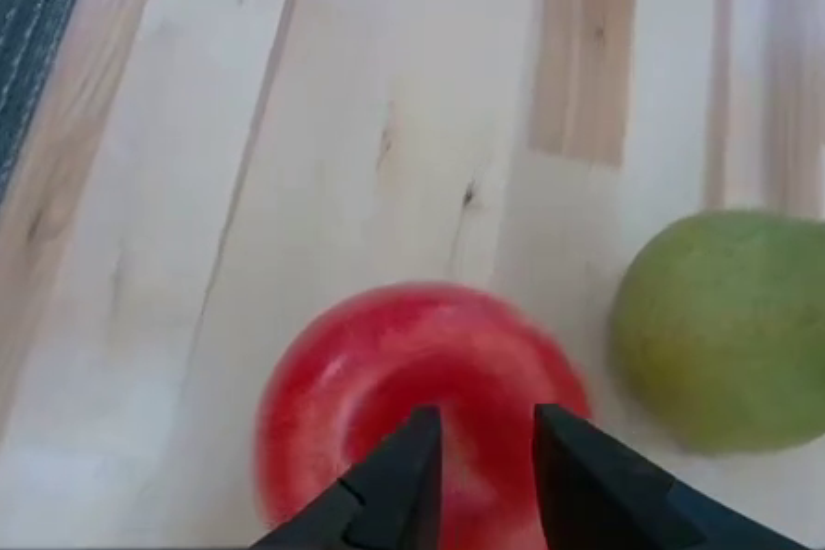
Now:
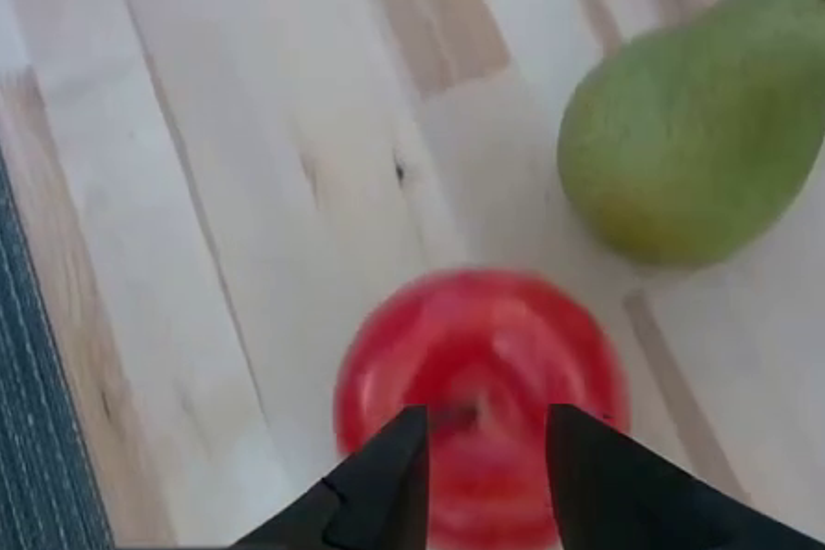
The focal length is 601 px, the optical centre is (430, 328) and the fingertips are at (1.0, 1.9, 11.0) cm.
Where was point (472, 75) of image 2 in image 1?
[582, 157]
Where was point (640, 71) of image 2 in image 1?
[757, 238]
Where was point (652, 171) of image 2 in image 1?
[722, 329]
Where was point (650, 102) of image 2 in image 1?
[753, 269]
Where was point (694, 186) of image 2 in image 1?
[753, 365]
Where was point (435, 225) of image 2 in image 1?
[474, 264]
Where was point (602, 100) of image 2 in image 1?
[703, 244]
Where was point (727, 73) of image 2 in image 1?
out of view
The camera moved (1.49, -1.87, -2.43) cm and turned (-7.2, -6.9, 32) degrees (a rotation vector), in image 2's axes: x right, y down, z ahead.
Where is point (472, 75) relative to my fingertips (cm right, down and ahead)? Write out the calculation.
Match in image 1: (582, 157)
Lens distortion: small
With the camera's turn undone = (582, 157) rotated by (7.2, 6.9, -32) degrees = (521, -12)
Shift in y = -12 − 75 = -87 px
Pixels from centre = -12 − 328 = -340 px
Depth = (focal length × move down − pixels from centre × move ahead) / shift = (601 × (-1.87) − (-340) × (-2.43)) / (-87) = (-1123.87 − 826.2) / (-87) = -1950.07 / (-87) = 22.4 cm
Right of the camera = (x − centre x) × depth / focal length = (472 − 430) × 22.4 / 601 = 1.6 cm
Down from the camera = (y − centre y) × depth / focal length = (75 − 328) × 22.4 / 601 = -9.4 cm
Offset = (right, down, depth) − fingertips = (1.6, -9.4, 22.4) − (1.0, 1.9, 11.0) = (0.6, -11.3, 11.4) cm
If I closed now, would that point be between the fingertips? no
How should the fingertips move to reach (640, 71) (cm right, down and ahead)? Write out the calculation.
Match in image 1: (757, 238)
Lens distortion: small
With the camera's turn undone = (757, 238) rotated by (7.2, 6.9, -32) degrees = (738, -49)
Shift in y = -49 − 71 = -120 px
Pixels from centre = -49 − 328 = -377 px
Depth = (focal length × move down − pixels from centre × move ahead) / shift = (601 × (-1.87) − (-377) × (-2.43)) / (-120) = (-1123.87 − 916.11) / (-120) = -2039.98 / (-120) = 17.0 cm
Right of the camera = (x − centre x) × depth / focal length = (640 − 430) × 17.0 / 601 = 5.9 cm
Down from the camera = (y − centre y) × depth / focal length = (71 − 328) × 17.0 / 601 = -7.3 cm
Offset = (right, down, depth) − fingertips = (5.9, -7.3, 17.0) − (1.0, 1.9, 11.0) = (4.9, -9.2, 6.0) cm
If I closed now, would that point be between the fingertips? no
